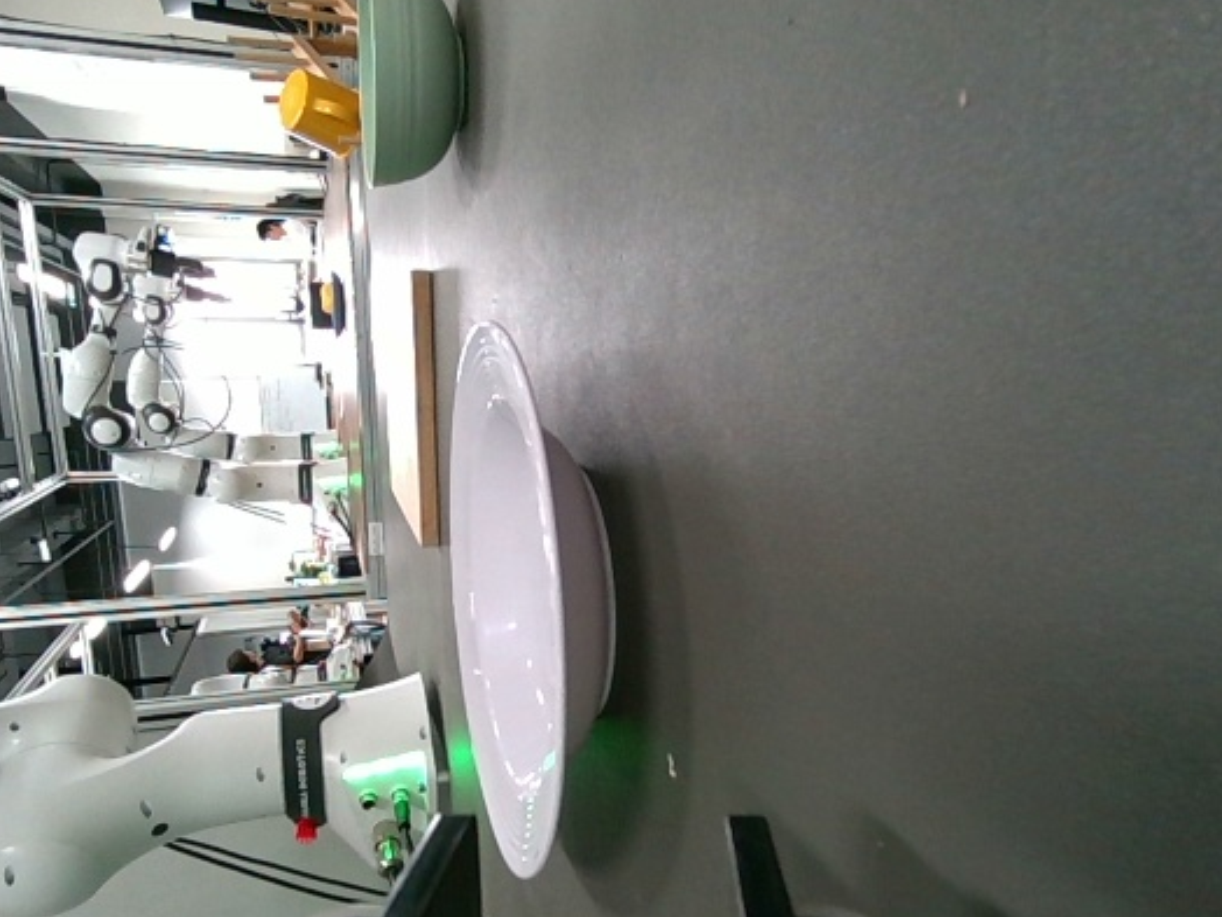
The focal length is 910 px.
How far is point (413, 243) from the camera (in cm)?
82.8
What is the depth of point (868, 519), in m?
0.176
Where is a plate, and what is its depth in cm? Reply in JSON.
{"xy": [521, 626], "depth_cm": 41.1}
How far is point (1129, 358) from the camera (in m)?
0.118
